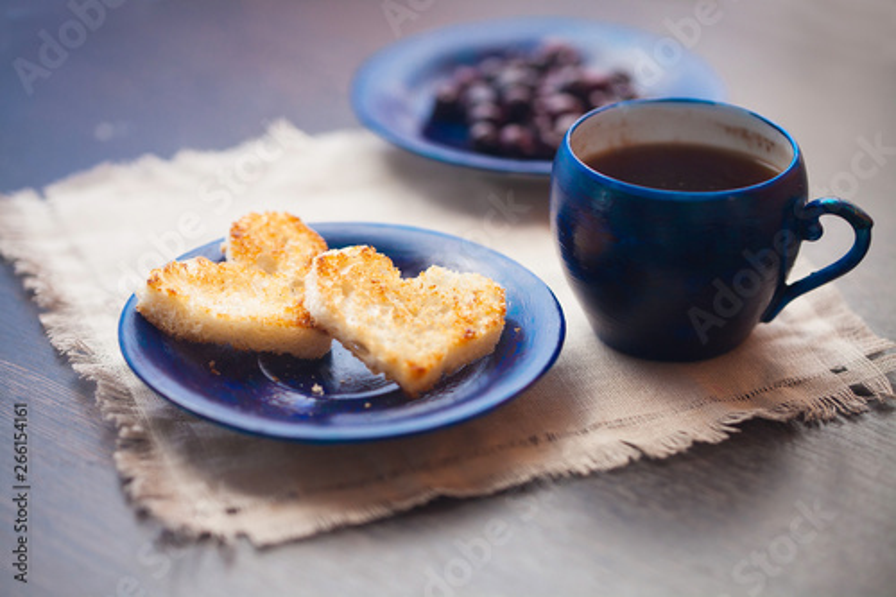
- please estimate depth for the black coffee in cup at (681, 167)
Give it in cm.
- Depth: 48.9 centimetres.
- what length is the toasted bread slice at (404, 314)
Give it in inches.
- Somewhere around 2.6 inches.
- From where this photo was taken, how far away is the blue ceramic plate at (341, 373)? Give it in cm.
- About 46.2 centimetres from the camera.
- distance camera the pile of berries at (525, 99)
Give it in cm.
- Its depth is about 64.3 centimetres.
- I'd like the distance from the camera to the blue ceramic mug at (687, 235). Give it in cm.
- 44.2 centimetres.
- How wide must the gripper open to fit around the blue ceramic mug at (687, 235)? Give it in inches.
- I'd estimate 3.4 inches.
